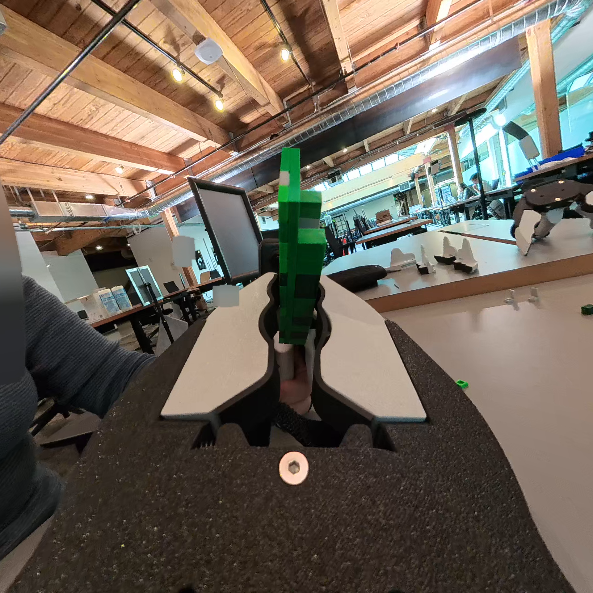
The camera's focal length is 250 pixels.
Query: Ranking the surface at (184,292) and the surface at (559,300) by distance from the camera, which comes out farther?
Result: surface at (184,292)
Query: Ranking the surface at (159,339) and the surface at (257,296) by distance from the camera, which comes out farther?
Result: surface at (159,339)
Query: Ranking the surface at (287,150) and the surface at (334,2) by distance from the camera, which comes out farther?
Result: surface at (334,2)
